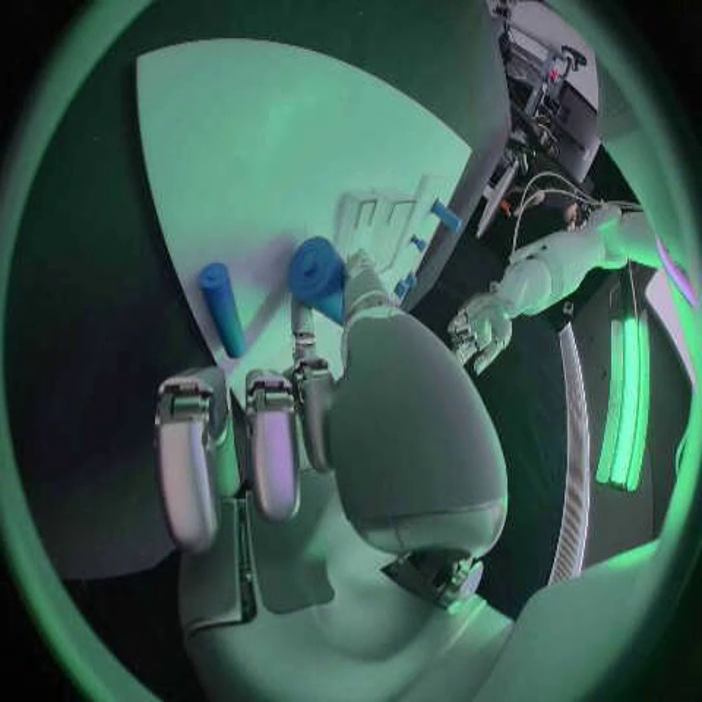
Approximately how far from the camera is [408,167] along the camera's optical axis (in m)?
0.147

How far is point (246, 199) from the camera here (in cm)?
7.7

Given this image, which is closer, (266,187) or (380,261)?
(266,187)

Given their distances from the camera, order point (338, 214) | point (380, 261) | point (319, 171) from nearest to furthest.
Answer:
point (319, 171), point (338, 214), point (380, 261)

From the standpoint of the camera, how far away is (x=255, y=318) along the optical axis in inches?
5.06

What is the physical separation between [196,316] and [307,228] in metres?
0.080

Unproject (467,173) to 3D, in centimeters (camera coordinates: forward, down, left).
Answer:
(27.1, -26.5, -22.6)

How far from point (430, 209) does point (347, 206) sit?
170 mm

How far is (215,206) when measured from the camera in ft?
0.221

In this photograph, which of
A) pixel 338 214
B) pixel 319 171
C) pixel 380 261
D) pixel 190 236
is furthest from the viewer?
pixel 380 261

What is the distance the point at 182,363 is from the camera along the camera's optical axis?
0.102 meters

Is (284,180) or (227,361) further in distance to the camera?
(227,361)

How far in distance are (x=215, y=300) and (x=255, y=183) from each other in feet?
0.159

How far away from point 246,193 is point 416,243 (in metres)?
0.221

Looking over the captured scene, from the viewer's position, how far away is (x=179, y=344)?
0.309ft

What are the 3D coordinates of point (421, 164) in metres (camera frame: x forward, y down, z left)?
(0.157, -0.150, -0.076)

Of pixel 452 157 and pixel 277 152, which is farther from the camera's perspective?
pixel 452 157

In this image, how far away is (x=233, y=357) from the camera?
0.113m

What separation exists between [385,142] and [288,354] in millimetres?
171

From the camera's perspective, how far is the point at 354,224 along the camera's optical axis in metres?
0.130

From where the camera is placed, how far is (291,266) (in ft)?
0.388

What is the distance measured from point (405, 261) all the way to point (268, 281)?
22.6cm

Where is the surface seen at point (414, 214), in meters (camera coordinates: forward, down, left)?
(0.203, -0.128, -0.080)
